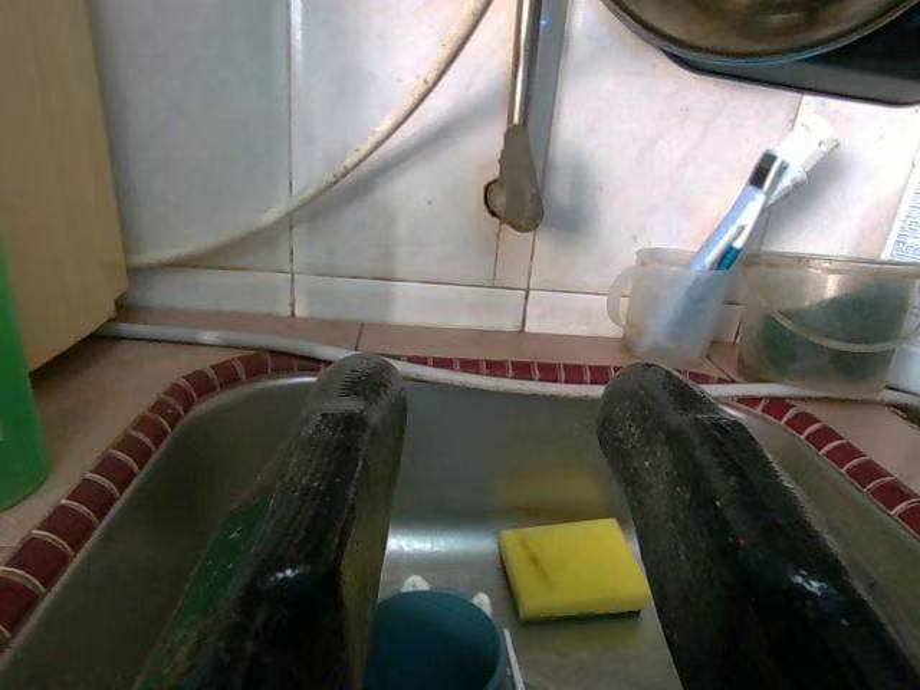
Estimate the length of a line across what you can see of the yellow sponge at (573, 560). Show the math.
True span ≈ 6.6 cm
Endpoints: (569, 524), (580, 614)
Span in pixels = √((580 − 569)² + (614 − 524)²) = 91 px
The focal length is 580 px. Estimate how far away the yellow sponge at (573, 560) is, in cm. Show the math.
Distance from the camera = focal length × true span ÷ span in pixels = 580 × 6.6 ÷ 91 = 42.1 cm
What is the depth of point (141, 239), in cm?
43.8
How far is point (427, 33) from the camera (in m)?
0.406
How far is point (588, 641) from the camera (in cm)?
40.2
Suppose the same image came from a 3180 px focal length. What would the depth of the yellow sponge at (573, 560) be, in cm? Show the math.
Distance from the camera = focal length × true span ÷ span in pixels = 3180 × 6.6 ÷ 91 = 230.6 cm
